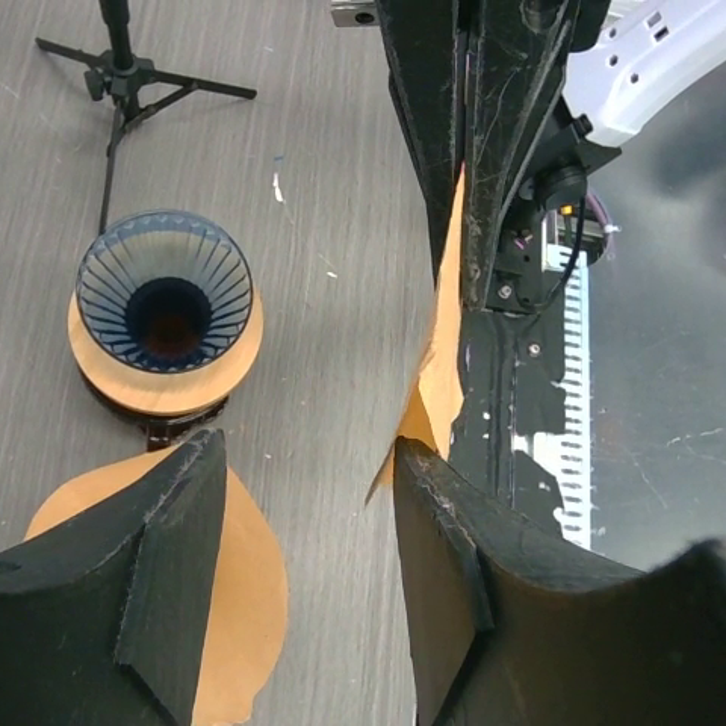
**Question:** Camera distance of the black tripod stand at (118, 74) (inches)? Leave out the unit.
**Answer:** 18.8

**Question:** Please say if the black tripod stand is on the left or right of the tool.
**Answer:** left

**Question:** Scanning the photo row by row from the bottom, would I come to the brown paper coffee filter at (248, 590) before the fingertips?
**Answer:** yes

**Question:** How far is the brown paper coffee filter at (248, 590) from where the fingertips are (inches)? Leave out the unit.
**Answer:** 5.3

